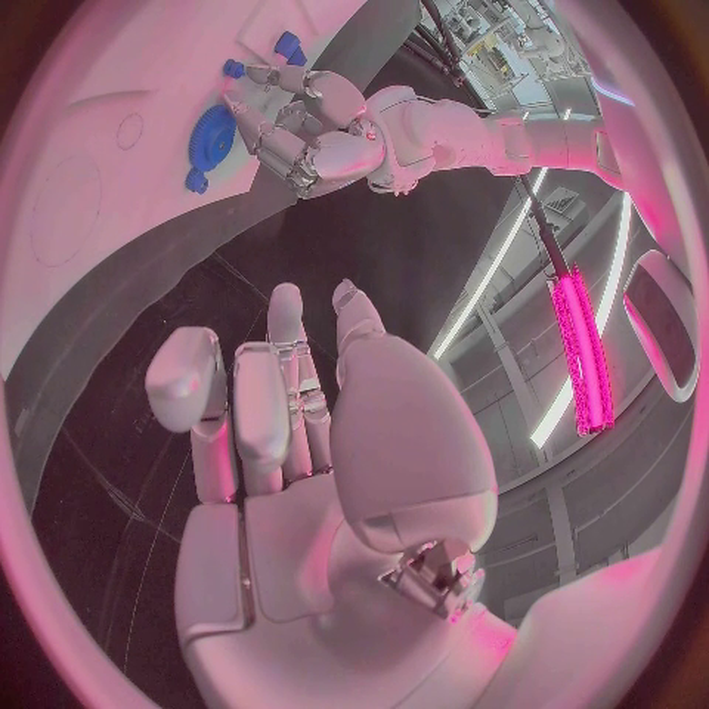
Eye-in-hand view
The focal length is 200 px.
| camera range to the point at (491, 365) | 2214 millimetres |
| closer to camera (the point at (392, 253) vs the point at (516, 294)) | the point at (392, 253) |
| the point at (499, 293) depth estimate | 2452 millimetres |
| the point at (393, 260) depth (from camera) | 935 millimetres |
